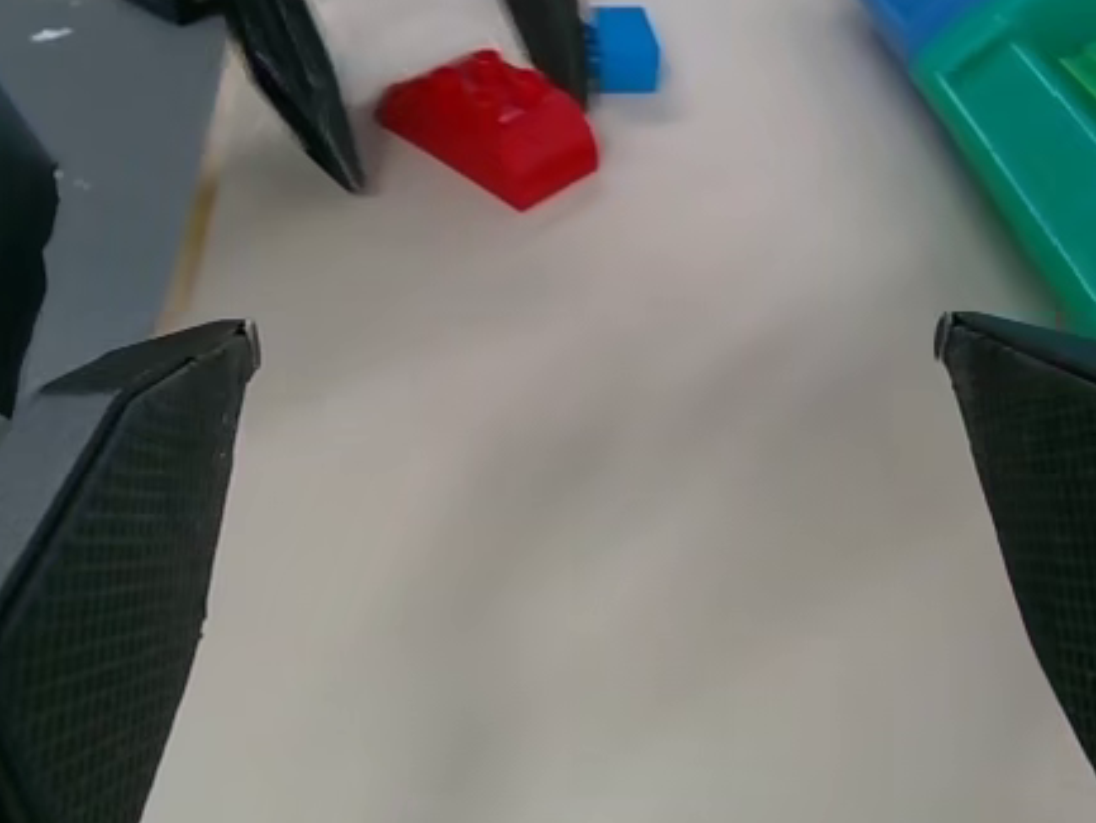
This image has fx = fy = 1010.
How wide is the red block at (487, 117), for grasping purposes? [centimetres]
About 3.2 centimetres.
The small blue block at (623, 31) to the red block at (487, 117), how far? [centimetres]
Straight line: 7.2 centimetres.
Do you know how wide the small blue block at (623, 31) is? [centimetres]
Roughly 2.0 centimetres.
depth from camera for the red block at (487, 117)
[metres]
It's roughly 0.262 metres from the lens.
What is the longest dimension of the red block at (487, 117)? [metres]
I'd put the red block at (487, 117) at 0.052 metres.
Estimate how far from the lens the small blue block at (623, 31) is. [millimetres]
311 millimetres, roughly.
